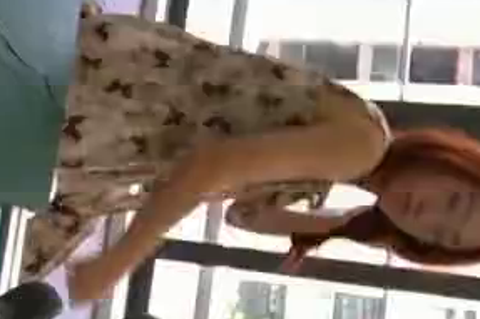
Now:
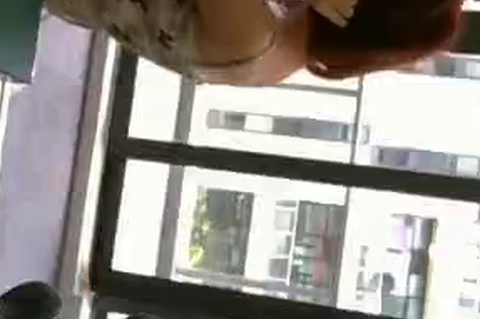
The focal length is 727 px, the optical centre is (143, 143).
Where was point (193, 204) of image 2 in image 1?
[224, 304]
